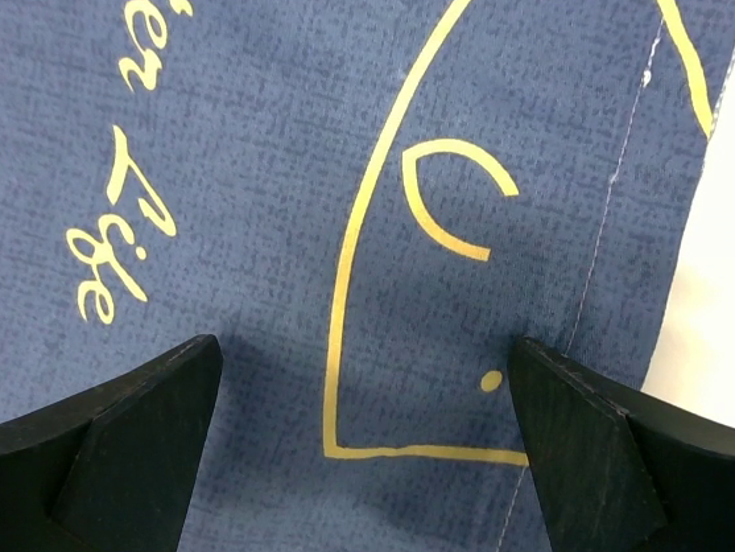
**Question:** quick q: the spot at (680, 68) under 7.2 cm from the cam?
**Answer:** No.

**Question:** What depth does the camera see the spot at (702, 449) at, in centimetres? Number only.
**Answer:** 6.6

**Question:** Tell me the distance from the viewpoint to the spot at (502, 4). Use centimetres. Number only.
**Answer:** 14.1

